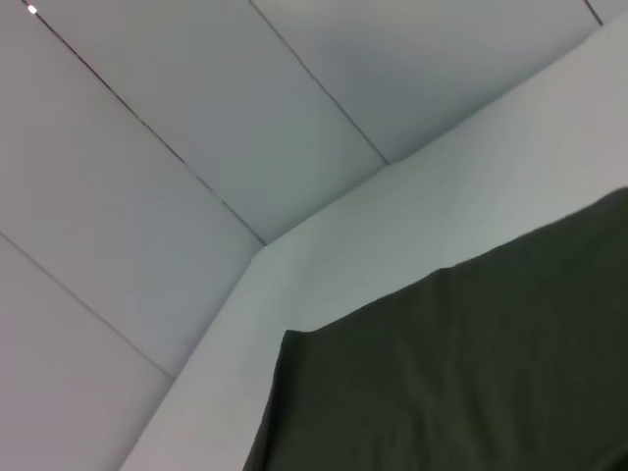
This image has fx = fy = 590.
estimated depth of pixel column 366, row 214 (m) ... 0.973
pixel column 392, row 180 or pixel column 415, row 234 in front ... pixel column 415, row 234
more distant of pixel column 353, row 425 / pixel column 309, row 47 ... pixel column 309, row 47
